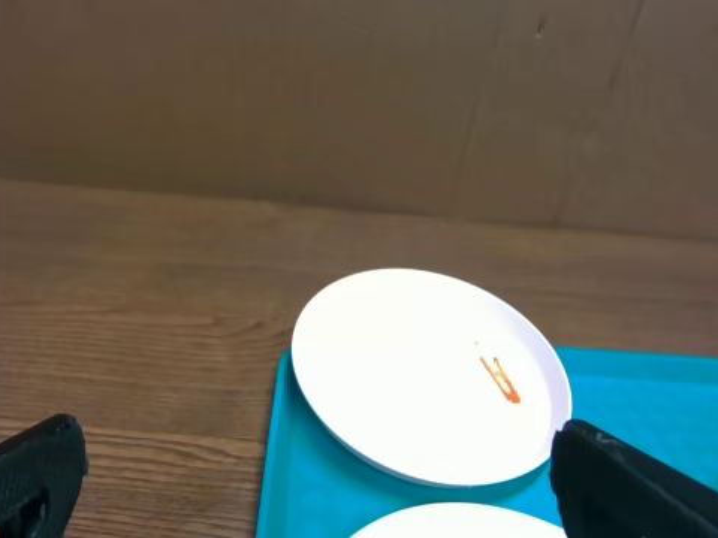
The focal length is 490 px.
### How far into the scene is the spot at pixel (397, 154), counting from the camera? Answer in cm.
about 59.4 cm

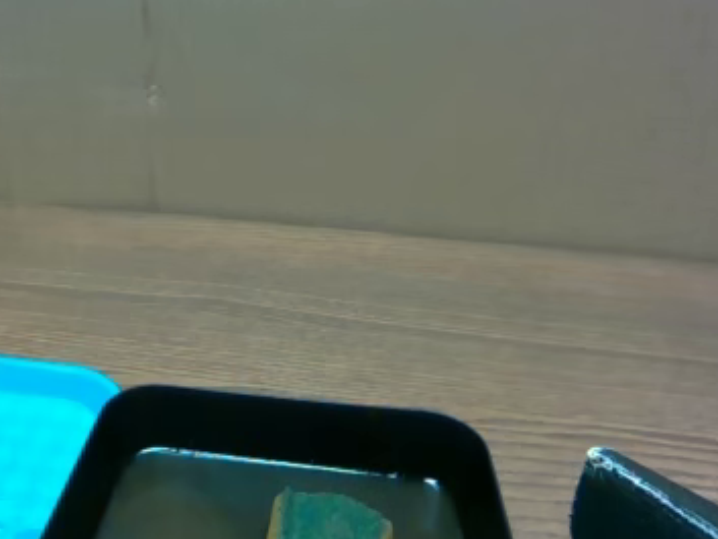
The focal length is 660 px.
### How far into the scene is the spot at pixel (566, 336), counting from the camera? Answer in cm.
about 50.3 cm

